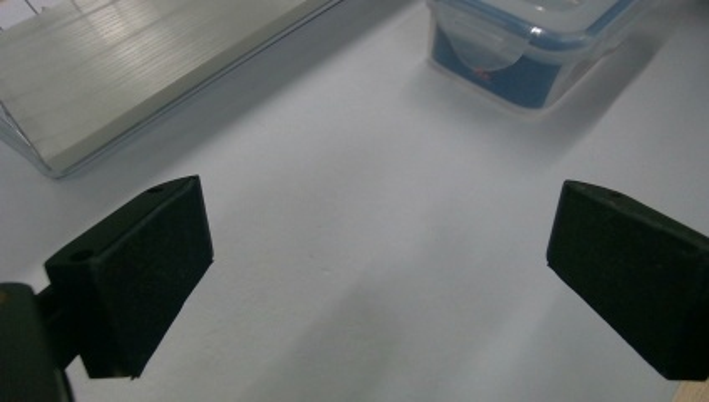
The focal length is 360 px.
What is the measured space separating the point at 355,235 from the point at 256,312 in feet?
0.176

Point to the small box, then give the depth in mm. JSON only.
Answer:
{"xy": [524, 51], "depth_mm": 164}

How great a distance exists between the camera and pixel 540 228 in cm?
16.2

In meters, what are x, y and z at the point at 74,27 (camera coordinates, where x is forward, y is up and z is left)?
(0.252, 0.121, 0.196)

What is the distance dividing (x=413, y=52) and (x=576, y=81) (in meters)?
0.097

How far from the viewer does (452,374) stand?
133 mm

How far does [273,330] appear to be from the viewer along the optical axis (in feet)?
0.479

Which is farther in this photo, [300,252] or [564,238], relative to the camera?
[300,252]

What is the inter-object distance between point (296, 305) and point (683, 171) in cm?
19.2

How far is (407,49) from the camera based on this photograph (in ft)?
0.773

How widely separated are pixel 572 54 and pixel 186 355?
0.663 feet

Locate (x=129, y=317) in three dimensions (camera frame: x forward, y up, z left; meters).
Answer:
(0.065, -0.021, 0.040)

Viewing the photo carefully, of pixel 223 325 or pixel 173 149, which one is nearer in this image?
pixel 223 325

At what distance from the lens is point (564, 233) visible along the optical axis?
0.089m

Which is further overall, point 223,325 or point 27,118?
point 27,118

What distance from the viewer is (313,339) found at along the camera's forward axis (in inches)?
5.63

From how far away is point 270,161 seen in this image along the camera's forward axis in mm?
193

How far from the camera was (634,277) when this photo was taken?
2.81 inches
